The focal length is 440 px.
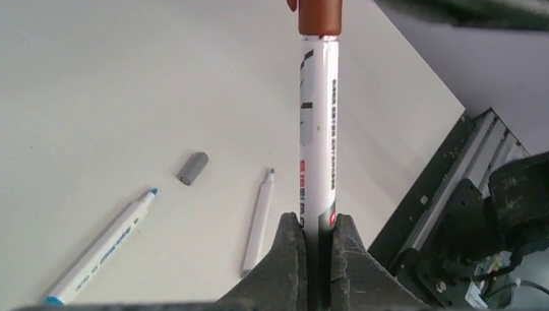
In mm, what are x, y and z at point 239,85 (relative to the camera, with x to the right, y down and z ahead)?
(-34, -71, 460)

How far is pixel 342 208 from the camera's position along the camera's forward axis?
1.470 ft

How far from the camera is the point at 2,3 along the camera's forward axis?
14.90 inches

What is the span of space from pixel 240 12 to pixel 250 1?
30 millimetres

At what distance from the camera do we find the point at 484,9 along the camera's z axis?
0.381ft

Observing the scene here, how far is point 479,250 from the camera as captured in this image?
45.9cm

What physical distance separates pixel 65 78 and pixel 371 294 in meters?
0.36

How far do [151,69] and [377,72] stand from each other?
0.32 meters

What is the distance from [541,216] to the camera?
38.5 centimetres

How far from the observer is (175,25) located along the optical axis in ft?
1.50

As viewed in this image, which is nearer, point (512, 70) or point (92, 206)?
point (92, 206)

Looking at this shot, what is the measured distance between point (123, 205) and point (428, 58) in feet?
1.86

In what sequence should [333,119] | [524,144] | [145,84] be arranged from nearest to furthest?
[333,119] → [145,84] → [524,144]

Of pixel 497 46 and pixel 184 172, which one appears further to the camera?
pixel 497 46

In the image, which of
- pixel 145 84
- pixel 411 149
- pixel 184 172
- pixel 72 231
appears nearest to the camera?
pixel 72 231

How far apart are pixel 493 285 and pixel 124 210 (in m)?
0.42

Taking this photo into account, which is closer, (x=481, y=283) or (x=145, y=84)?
(x=145, y=84)

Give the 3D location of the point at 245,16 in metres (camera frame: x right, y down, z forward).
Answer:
(-0.031, -0.159, 0.516)

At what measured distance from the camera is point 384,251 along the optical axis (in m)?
0.45

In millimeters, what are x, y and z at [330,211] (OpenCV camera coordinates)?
(16, 16, 122)

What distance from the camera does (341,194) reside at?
457mm

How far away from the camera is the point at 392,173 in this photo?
515 mm

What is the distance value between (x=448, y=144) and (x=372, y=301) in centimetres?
58.7
